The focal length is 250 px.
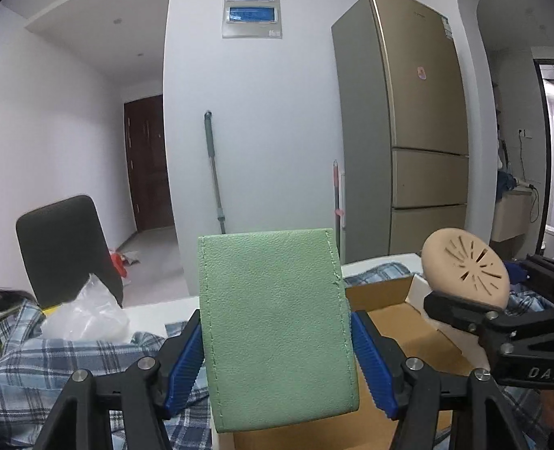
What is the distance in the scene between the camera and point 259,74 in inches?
45.53

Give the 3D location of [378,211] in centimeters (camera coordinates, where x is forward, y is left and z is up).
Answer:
(106.8, -46.1, 6.9)

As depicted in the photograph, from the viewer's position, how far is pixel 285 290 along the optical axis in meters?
0.112

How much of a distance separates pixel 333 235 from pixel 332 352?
59 mm

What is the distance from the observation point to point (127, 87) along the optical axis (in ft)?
9.912

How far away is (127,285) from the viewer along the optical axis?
1961mm

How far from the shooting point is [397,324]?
0.245m

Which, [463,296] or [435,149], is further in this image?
[435,149]

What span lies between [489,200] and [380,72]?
1.087 m

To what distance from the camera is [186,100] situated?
111.3cm

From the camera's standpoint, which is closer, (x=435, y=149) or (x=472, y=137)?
(x=435, y=149)

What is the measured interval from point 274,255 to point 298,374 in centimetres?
5.7

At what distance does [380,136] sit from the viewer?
0.968 m

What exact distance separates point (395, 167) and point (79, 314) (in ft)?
3.426

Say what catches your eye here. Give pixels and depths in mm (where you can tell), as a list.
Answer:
- dark chair (63, 246)
- crumpled clear plastic bag (86, 315)
- beige round cushion (465, 268): 130 mm
- plaid shirt (37, 380)
- open cardboard box (403, 332): 231 mm
- gold refrigerator (407, 129): 866 mm

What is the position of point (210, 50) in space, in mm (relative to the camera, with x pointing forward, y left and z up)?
(1066, 354, 943)

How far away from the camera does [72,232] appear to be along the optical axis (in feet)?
2.151
